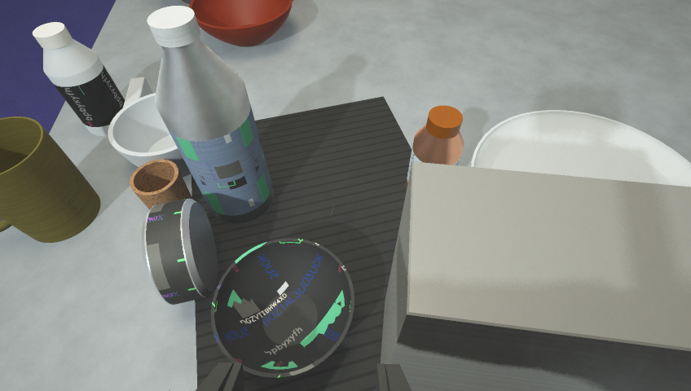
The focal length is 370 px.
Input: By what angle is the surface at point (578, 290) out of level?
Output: around 0°
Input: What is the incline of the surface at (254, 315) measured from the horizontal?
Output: around 45°
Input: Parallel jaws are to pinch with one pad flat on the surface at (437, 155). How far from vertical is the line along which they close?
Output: around 63°
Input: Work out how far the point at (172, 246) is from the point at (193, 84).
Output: around 12 centimeters
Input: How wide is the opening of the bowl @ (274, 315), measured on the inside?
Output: around 10 centimeters
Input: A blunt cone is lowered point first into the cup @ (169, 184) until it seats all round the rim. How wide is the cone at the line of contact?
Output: around 4 centimeters
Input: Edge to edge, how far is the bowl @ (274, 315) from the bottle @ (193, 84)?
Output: around 6 centimeters
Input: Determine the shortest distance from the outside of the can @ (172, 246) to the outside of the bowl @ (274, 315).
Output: around 1 centimeter
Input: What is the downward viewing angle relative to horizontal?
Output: around 53°
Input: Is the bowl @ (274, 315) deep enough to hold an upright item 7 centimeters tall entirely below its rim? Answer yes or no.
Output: no
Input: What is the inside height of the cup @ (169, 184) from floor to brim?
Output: around 4 centimeters
